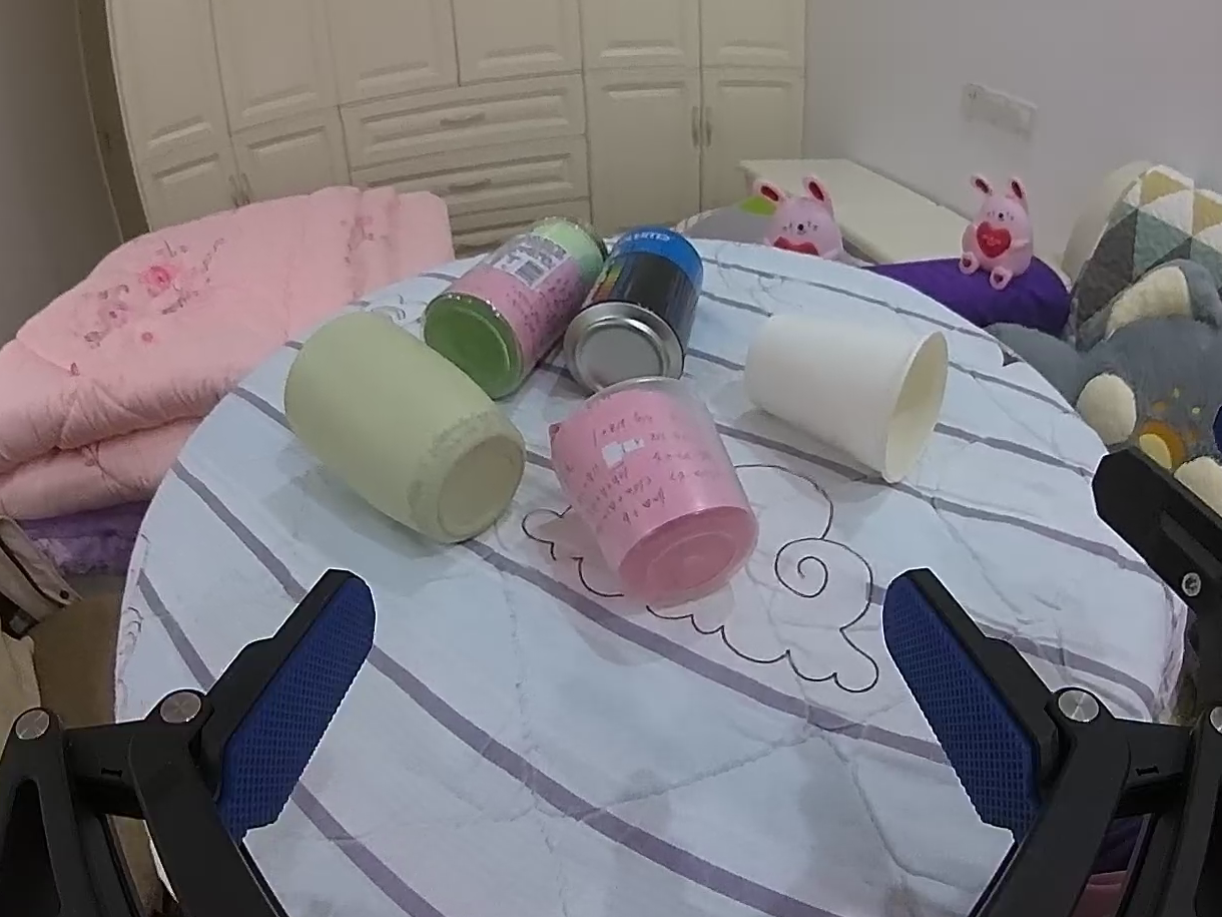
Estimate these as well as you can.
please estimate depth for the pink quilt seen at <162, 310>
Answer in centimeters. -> about 82.9 centimeters
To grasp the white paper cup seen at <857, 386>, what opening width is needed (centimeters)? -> about 6.1 centimeters
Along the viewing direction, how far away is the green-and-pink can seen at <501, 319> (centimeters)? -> about 30.9 centimeters
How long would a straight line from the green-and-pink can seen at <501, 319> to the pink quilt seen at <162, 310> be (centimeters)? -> about 89.6 centimeters
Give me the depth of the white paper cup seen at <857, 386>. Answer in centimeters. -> about 25.0 centimeters
